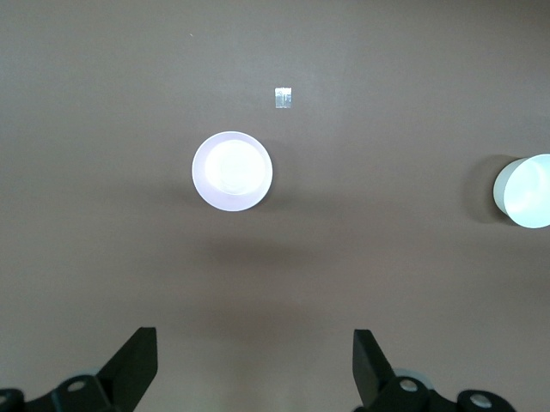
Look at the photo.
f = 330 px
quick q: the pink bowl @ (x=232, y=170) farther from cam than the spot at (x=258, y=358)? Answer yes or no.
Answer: No
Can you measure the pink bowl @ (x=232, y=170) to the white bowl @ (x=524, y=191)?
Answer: About 0.482 m
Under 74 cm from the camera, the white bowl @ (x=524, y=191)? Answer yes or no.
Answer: Yes
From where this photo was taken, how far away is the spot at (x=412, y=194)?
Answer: About 0.560 m
